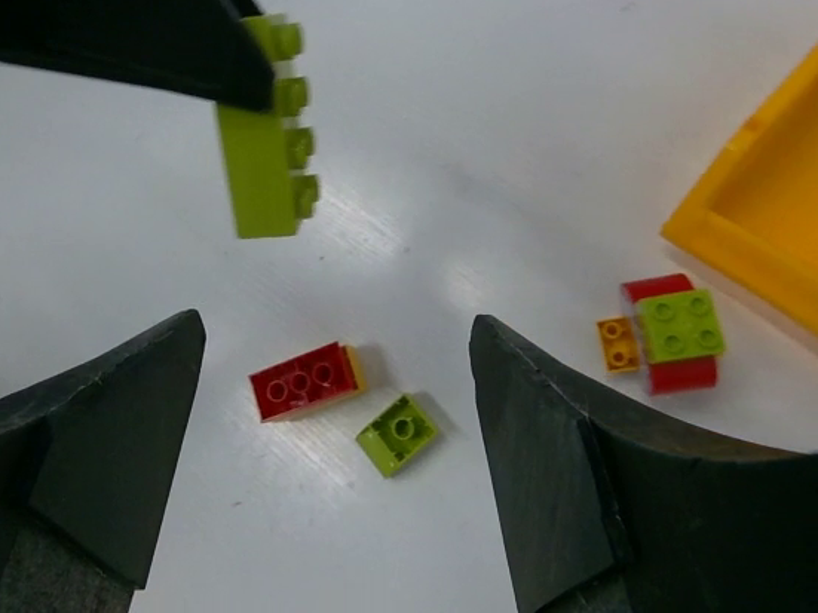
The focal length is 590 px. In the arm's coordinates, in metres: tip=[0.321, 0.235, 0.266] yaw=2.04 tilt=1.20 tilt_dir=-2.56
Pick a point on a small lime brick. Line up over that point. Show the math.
Small lime brick: pixel (398, 435)
Spot straight below the gripper: (455, 395)
Offset right in the image ~ -0.034 m
Offset up in the image ~ -0.024 m
Image right, in the arm's axes = (cos(yaw), sin(yaw)) = (cos(2.04), sin(2.04)) = (-0.452, 0.892)
Image up, in the arm's axes = (-sin(yaw), cos(yaw)) = (-0.892, -0.452)
Move = offset right * image right + offset up * image up = -0.034 * (-0.452, 0.892) + (-0.024) * (-0.892, -0.452) = (0.037, -0.019) m
New position = tip + move = (0.321, 0.235) + (0.037, -0.019) = (0.358, 0.216) m
Length of the move = sqrt(0.037**2 + (-0.019)**2) = 0.042 m
Lined up already (within 0.02 m)? 0.042 >= 0.02, so no
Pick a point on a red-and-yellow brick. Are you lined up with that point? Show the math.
Red-and-yellow brick: pixel (303, 380)
Spot straight below the gripper: (455, 395)
Offset right in the image ~ -0.090 m
Offset up in the image ~ 0.008 m
Image right, in the arm's axes = (cos(yaw), sin(yaw)) = (cos(2.04), sin(2.04)) = (-0.452, 0.892)
Image up, in the arm's axes = (-sin(yaw), cos(yaw)) = (-0.892, -0.452)
Move = offset right * image right + offset up * image up = -0.090 * (-0.452, 0.892) + 0.008 * (-0.892, -0.452) = (0.034, -0.084) m
New position = tip + move = (0.321, 0.235) + (0.034, -0.084) = (0.355, 0.151) m
Length of the move = sqrt(0.034**2 + (-0.084)**2) = 0.091 m
Lined up (within 0.02 m)? 0.091 >= 0.02, so no
